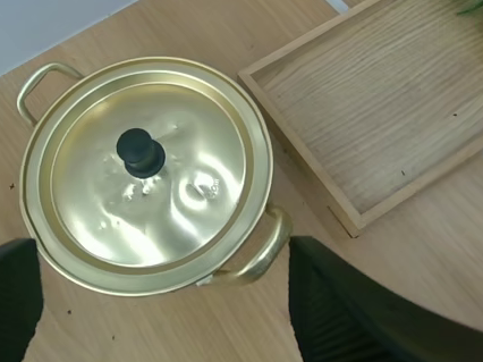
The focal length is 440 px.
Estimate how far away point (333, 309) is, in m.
0.085
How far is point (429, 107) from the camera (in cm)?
35.8
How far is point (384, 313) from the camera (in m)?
0.073
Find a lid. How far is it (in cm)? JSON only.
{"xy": [180, 182], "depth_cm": 28.4}
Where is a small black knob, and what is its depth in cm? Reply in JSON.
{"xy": [141, 151], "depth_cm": 26.7}
